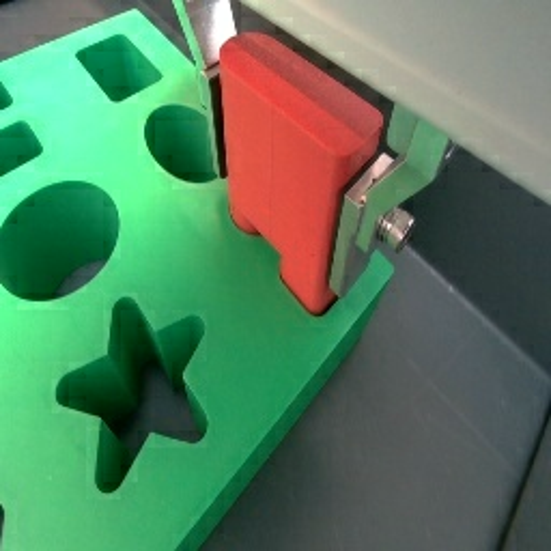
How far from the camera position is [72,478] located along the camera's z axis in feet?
0.375

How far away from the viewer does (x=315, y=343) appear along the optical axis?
14.3cm

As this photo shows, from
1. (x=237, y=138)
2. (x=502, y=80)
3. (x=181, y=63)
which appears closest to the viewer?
(x=502, y=80)

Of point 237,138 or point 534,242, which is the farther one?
point 534,242

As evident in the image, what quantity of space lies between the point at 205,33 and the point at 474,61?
0.101 meters

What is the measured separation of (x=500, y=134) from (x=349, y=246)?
0.058m

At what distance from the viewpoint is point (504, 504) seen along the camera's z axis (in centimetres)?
16.9

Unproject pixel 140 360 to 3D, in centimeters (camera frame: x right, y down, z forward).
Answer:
(-6.7, 3.3, 17.4)

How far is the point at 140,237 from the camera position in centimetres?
16.0

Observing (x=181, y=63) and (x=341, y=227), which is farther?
(x=181, y=63)

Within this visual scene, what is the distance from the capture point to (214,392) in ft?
0.425

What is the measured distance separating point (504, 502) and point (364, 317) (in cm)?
10.1

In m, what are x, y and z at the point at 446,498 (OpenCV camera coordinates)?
(0.090, 0.085, 0.168)

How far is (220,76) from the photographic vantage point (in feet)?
0.426

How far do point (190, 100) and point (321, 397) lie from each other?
0.156 m

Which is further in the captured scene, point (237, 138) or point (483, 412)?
point (483, 412)

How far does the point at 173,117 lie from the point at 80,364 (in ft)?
0.424

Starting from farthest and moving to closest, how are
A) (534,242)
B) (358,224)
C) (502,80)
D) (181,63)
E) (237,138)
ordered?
(181,63)
(534,242)
(237,138)
(358,224)
(502,80)

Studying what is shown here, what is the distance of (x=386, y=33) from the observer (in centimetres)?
7.1

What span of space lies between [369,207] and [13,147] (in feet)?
0.662

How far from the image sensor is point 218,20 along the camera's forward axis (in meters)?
0.131

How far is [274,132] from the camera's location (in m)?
0.117

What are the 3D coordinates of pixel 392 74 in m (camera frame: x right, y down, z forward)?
(0.027, -0.033, 0.074)
